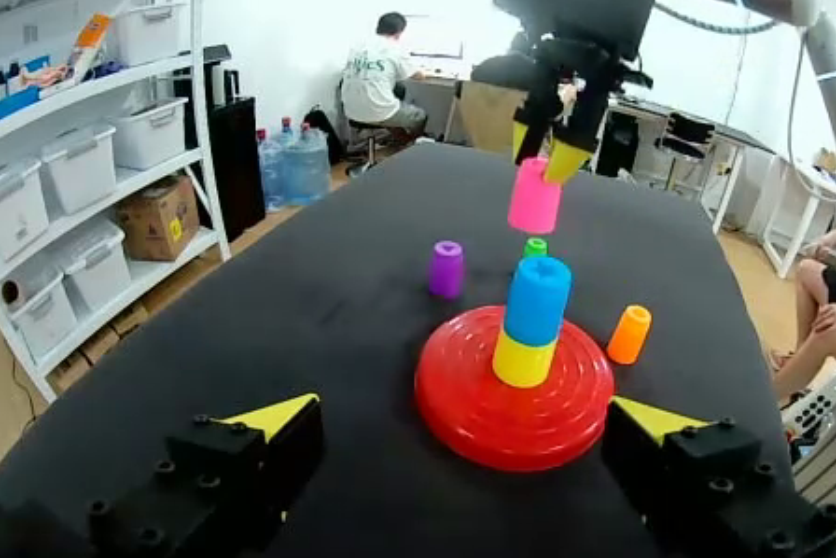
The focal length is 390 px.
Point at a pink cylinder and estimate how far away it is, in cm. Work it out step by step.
Location: (532, 198)
Opposite edges: (529, 231), (543, 158)
Size in the image = sqrt((543 - 529)**2 + (231 - 158)**2) = 74 px
Actual size ~ 6.0 cm
Distance = focal length * actual size / size in the image = 390 * 6.0 / 74 = 31.6 cm
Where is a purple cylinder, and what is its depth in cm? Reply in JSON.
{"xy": [446, 277], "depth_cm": 41.8}
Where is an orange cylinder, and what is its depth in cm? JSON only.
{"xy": [633, 329], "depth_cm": 33.8}
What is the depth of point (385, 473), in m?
0.246
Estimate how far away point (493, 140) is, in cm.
194.8
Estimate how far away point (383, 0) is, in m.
2.838
